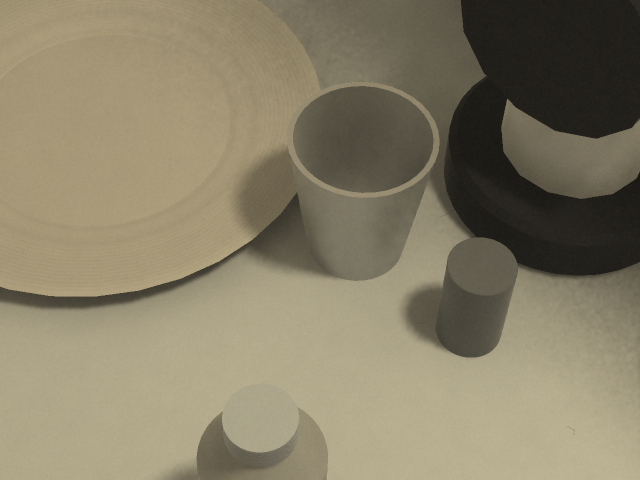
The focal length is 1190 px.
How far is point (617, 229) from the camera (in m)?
0.62
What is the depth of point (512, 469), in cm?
57.5
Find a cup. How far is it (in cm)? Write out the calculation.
Position in the image: (360, 158)
Edge pixels: (318, 263), (382, 85)
Size in the image = sqrt((382 - 318)^2 + (263 - 85)^2) = 189 px
Real size: about 10.3 cm
Distance from the camera = focal length * real size / size in the image = 1190 * 10.3 / 189 = 64.9 cm
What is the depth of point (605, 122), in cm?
54.2
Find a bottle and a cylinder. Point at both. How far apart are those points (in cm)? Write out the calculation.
Bottle: at (262, 439), depth: about 45.8 cm
Cylinder: at (475, 296), depth: about 56.5 cm
Gap across the image: about 10.8 cm
Depth gap = 56.5 - 45.8 = 10.7 cm
Straight-line distance = sqrt(gap across the image^2 + depth gap^2) = sqrt(10.8^2 + 10.7^2) = 15.2 cm
